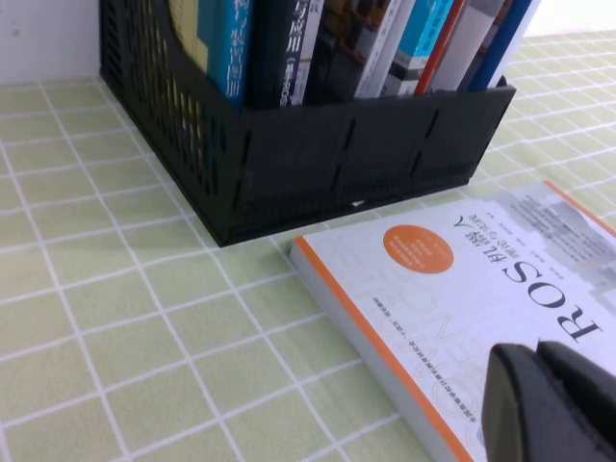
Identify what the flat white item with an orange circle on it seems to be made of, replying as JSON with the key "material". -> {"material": "paper or cardboard"}
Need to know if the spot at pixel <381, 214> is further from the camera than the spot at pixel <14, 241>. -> yes
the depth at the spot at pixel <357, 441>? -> about 12.4 inches
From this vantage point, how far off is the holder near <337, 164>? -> about 16.4 inches
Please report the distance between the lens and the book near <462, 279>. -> about 16.0 inches
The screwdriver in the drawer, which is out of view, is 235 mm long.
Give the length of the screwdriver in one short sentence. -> The screwdriver is 235 mm long.
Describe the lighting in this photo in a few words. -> Fairly bright and even
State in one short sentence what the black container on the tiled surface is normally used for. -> It is normally used for holding items such as books upright.
